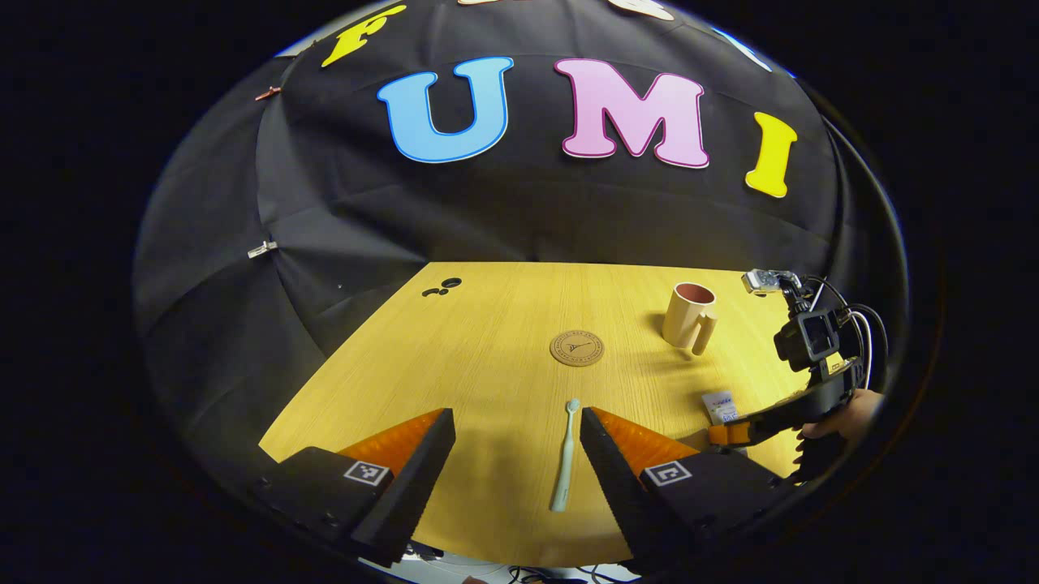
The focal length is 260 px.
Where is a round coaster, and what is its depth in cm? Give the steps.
Position in the image: (576, 349)
Endpoints: (549, 348), (604, 348)
Size in pixels = 604 − 549 = 55 px
Actual size ≈ 9.0 cm
Distance from the camera = focal length × actual size ÷ size in pixels = 260 × 9.0 ÷ 55 = 42.5 cm
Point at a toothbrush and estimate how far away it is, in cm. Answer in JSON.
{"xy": [567, 453], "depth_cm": 23.9}
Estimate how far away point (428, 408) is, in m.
0.310
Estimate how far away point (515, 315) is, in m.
0.501
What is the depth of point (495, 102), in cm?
40.6
